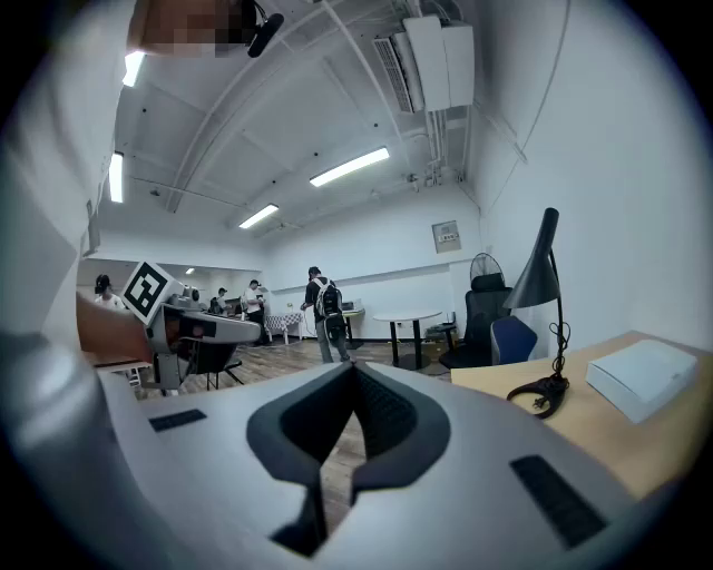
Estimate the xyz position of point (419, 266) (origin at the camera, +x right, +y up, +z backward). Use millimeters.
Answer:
(1219, 288, -3107)

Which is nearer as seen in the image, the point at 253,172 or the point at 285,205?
the point at 253,172

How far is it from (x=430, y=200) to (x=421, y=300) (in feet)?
6.519

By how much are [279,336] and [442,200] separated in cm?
554.9

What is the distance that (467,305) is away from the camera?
1605 millimetres

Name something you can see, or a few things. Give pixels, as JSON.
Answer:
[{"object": "lamp", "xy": [538, 279]}]

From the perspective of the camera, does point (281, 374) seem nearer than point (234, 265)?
Yes

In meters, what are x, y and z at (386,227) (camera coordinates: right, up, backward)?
(0.626, 1.133, -3.396)

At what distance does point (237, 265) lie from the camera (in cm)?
426.3

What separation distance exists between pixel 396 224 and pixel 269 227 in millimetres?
3623

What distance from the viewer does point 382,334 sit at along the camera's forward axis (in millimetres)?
3467

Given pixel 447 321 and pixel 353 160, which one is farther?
pixel 447 321

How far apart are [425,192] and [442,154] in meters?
0.933

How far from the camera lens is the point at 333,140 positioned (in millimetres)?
2127

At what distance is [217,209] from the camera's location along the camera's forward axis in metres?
3.238

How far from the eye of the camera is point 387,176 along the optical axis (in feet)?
9.529

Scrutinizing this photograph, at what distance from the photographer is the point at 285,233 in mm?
4688

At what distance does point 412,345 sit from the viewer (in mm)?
2970
